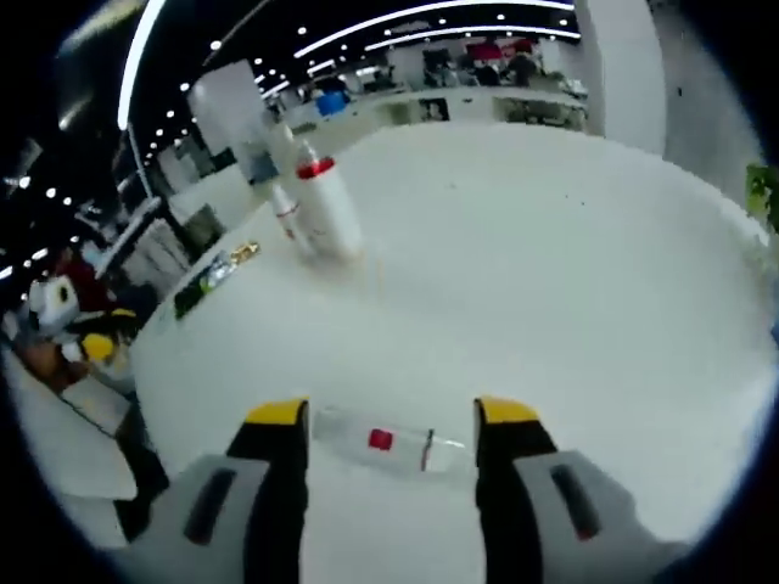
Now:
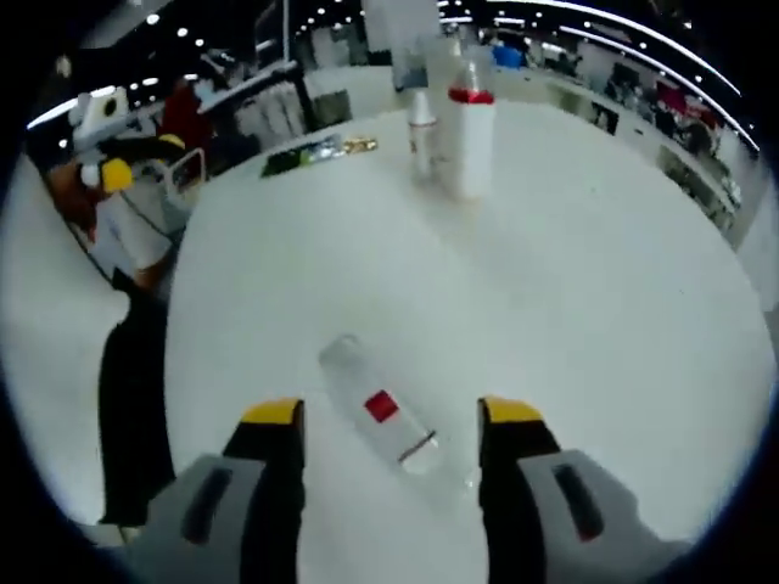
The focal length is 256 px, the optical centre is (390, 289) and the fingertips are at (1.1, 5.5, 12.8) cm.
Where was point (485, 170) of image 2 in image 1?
[355, 225]
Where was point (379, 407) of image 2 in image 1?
[379, 441]
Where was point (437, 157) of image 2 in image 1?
[313, 233]
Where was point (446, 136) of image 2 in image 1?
[311, 213]
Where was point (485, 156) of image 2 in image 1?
[349, 212]
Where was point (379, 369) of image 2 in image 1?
[362, 417]
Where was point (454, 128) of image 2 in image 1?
[314, 203]
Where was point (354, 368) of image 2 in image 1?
[343, 427]
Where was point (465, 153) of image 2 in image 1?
[333, 219]
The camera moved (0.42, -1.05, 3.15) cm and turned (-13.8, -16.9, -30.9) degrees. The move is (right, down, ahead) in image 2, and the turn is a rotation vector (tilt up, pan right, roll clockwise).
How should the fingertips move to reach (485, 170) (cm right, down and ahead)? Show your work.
Same point in image 1: (355, 225)
Lens distortion: too large to triangulate
Estimated depth ≈ 23.4 cm
Right of the camera ≈ 9.8 cm
Down from the camera ≈ -12.4 cm
From the fingertips = (right, down, depth) − fingertips = (9.8, -12.4, 23.4) − (1.1, 5.5, 12.8) = (8.7, -17.9, 10.6) cm
Between the fingers? no
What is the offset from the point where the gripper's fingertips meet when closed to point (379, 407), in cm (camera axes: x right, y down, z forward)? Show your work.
Same point in image 1: (379, 441)
Lens distortion: too large to triangulate
Estimated depth ≈ 13.3 cm
Right of the camera ≈ -0.6 cm
Down from the camera ≈ 6.7 cm
From the fingertips = (right, down, depth) − fingertips = (-0.6, 6.7, 13.3) − (1.1, 5.5, 12.8) = (-1.7, 1.2, 0.5) cm
Between the fingers? maybe
